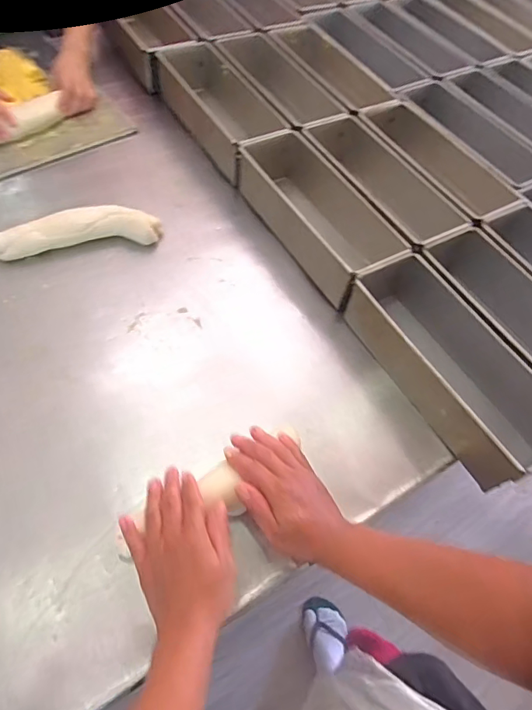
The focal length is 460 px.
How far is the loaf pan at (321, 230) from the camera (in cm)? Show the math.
Edge pixels: (251, 141), (362, 271)
True span ≈ 28.4 cm
Span in the image = √((362 − 251)² + (271 − 141)²) = 171 px
Depth = focal length × true span ÷ span in the image = 460 × 28.4 ÷ 171 = 76.4 cm
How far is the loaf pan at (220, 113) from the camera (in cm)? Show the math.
Edge pixels: (159, 51), (235, 184)
True span ≈ 29.5 cm
Span in the image = √((235 − 159)² + (184 − 51)²) = 153 px
Depth = focal length × true span ÷ span in the image = 460 × 29.5 ÷ 153 = 88.7 cm
